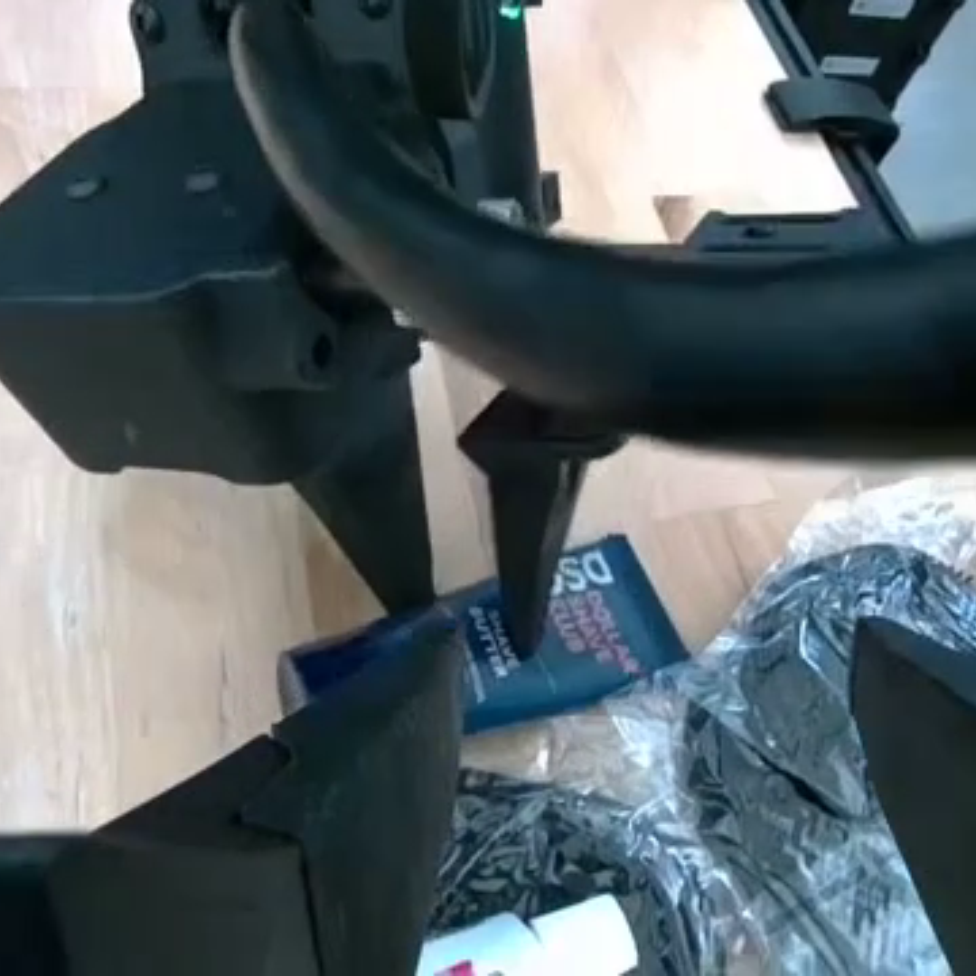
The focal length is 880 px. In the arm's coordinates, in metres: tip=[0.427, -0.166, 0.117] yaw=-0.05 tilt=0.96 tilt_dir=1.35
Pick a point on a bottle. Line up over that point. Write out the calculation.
Bottle: at (592, 925)
Where the gripper would land: (510, 833)
Gap right in the image ~ 0.018 m
Gap up in the image ~ -0.018 m
Image right, in the arm's axes = (cos(yaw), sin(yaw)) = (cos(-0.05), sin(-0.05)) = (0.999, -0.050)
Image up, in the arm's axes = (-sin(yaw), cos(yaw)) = (0.050, 0.999)
Move = gap right * image right + gap up * image up = 0.018 * (0.999, -0.050) + (-0.018) * (0.050, 0.999) = (0.017, -0.019) m
Target = tip + move = (0.427, -0.166) + (0.017, -0.019) = (0.444, -0.185) m
Length of the move = sqrt(0.017**2 + (-0.019)**2) = 0.025 m
Lined up already (within 0.02 m)? 0.025 >= 0.02, so no
